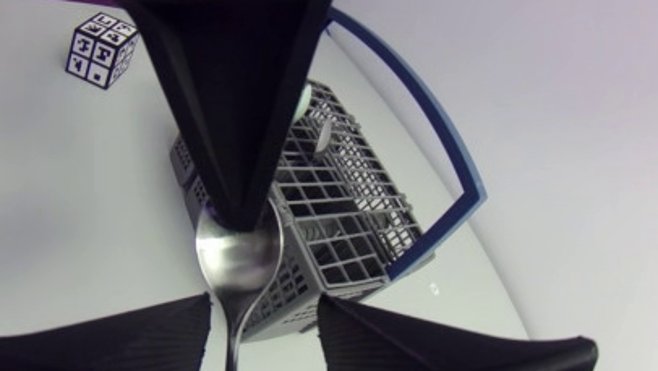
Depth to the spoon located at (235, 258), please. -> about 13.6cm
What distance is there between the spot at (295, 96) and the spoon located at (235, 258)? -> about 6.7cm
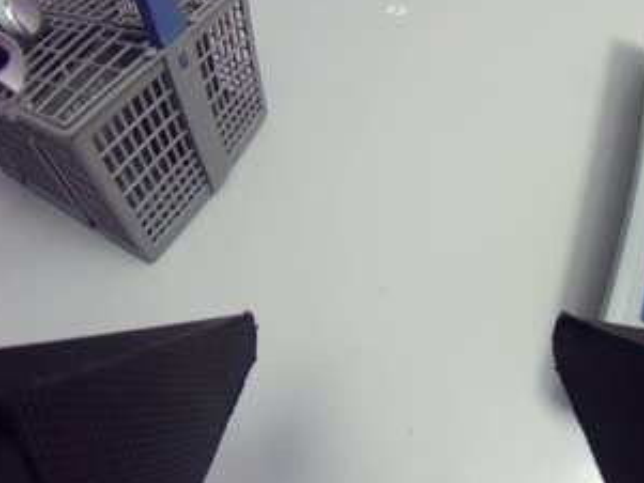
Depth to the spot at (292, 332), please. -> about 26.3cm
What distance is there between the spot at (206, 22) and the spot at (13, 135)? -> about 14.1cm
